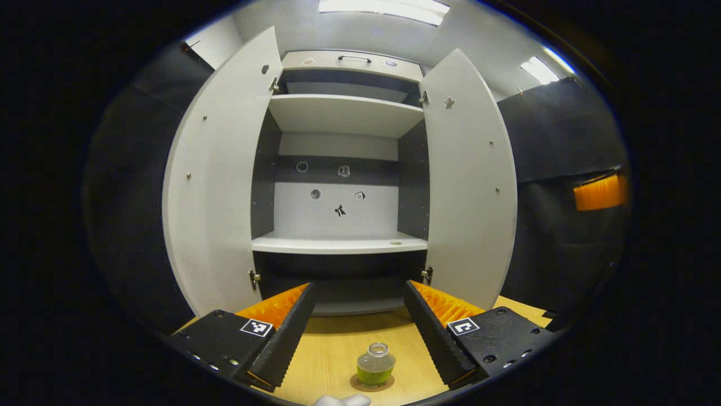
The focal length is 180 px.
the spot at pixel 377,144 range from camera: 71.6 cm
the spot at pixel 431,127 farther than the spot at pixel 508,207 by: 22.6 cm
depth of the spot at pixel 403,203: 69.2 cm
